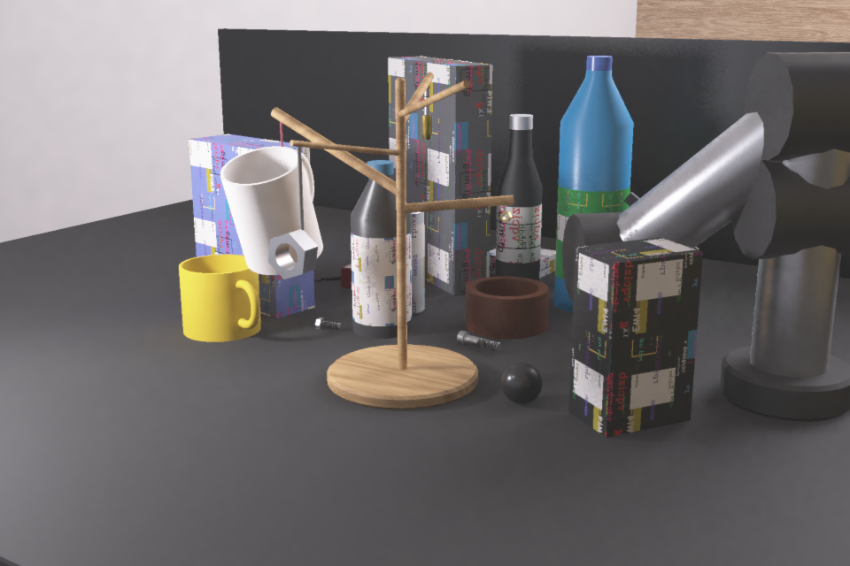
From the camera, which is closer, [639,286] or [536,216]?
[639,286]

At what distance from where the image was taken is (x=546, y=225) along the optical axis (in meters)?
1.694

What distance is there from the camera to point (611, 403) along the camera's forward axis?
2.972 ft

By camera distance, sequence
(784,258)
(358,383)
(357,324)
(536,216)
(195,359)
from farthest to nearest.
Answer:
(536,216) > (357,324) > (195,359) > (358,383) > (784,258)

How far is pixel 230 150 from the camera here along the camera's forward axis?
1242 millimetres

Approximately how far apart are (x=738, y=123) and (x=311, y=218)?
0.428 m

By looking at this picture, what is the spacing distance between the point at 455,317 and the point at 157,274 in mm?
465

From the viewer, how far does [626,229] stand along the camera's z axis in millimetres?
1027

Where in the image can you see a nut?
[282, 255]

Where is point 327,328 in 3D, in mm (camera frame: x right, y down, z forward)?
(-117, 54, 1214)

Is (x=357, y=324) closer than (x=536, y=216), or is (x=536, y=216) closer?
(x=357, y=324)

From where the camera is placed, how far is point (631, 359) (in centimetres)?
90.3

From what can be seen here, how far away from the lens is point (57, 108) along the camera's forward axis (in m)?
3.270

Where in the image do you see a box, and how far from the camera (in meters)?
(634,334), 0.897 meters

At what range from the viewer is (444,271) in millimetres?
1360

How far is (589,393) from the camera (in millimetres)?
931

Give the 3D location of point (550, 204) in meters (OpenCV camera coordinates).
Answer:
(0.207, -0.129, 1.681)

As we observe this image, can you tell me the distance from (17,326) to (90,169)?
89.84 inches

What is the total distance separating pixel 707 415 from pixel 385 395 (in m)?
0.305
